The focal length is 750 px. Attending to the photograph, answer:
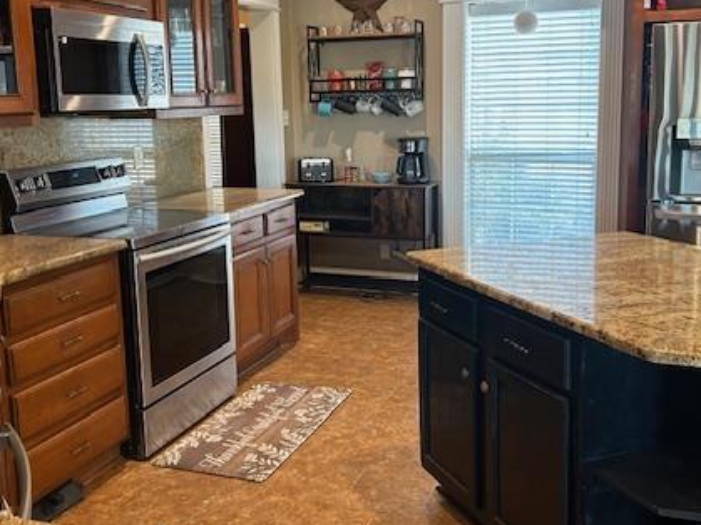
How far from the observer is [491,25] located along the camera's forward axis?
4.91 m

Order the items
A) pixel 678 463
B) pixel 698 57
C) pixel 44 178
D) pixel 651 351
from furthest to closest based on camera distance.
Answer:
pixel 698 57, pixel 44 178, pixel 678 463, pixel 651 351

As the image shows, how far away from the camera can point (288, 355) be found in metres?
4.24

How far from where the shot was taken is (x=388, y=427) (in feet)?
10.8

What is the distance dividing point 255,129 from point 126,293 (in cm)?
265

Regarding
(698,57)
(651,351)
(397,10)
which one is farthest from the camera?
(397,10)

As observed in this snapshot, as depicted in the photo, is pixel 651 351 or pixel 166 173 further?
pixel 166 173

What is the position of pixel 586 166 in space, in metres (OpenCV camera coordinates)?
(1.56, -0.64, 4.88)

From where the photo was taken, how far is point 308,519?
2.61 metres

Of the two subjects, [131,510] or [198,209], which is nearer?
[131,510]

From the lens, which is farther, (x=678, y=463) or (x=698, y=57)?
(x=698, y=57)

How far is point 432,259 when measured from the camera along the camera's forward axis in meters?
2.46

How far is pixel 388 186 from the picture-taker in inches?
199

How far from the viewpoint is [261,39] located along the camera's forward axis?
5.14 meters

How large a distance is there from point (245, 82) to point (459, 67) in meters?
1.51

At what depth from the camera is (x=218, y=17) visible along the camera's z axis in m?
3.89

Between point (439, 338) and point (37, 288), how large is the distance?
1.31m

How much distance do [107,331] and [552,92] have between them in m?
3.35

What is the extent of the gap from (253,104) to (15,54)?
265 centimetres

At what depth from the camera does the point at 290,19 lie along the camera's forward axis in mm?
5322

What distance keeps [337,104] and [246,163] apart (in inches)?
32.6

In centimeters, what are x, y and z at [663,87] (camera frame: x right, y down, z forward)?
(166, -92, 387)

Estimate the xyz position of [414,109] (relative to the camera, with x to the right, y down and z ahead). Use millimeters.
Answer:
(445, -1069, 5151)
